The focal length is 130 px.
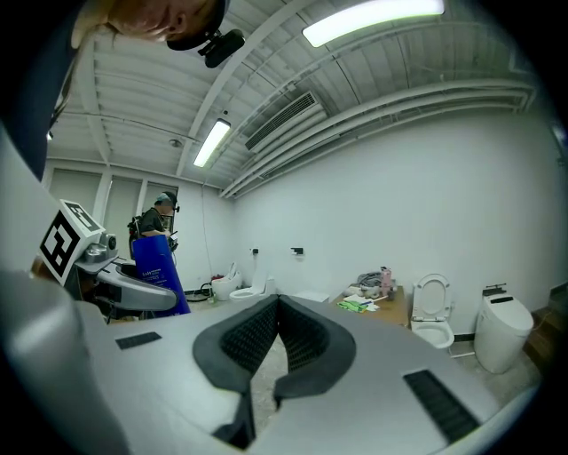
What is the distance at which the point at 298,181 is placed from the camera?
2.123 m

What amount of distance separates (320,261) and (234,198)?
9.614 ft

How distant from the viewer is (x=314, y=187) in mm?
1906

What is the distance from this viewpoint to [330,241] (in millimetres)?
1674

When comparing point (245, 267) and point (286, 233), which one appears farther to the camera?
point (245, 267)

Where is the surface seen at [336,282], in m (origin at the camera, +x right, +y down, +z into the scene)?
(0.701, 0.641, 1.554)

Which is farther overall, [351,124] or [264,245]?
[264,245]

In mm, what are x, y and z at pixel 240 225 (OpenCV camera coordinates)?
(-994, -145, 3251)

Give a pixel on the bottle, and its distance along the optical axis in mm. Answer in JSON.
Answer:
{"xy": [160, 277], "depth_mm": 133}

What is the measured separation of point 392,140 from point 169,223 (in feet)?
13.747

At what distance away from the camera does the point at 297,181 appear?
2139 mm

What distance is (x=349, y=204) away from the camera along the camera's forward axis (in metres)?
1.540

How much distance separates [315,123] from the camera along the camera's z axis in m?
1.360

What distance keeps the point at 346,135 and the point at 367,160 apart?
0.522 metres

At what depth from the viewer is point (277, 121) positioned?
1.409m

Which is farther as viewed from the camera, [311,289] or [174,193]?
[174,193]

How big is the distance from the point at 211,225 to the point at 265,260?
174.4 centimetres

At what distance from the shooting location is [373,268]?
1280 mm
